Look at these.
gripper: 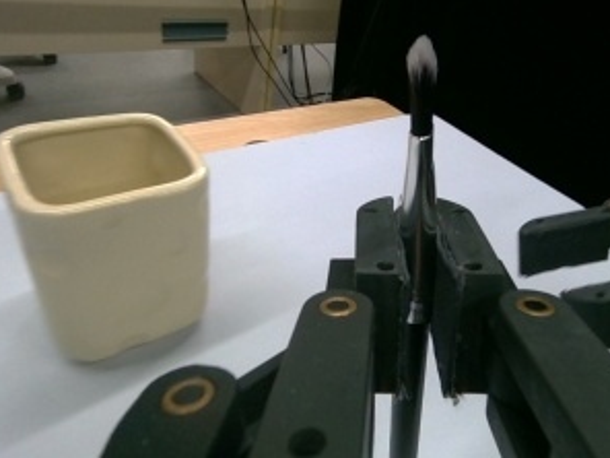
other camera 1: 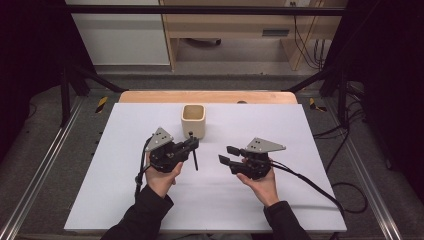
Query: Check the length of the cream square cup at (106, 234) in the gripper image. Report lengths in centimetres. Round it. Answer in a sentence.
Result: The actual length of the cream square cup at (106, 234) in the gripper image is close to 12 centimetres.
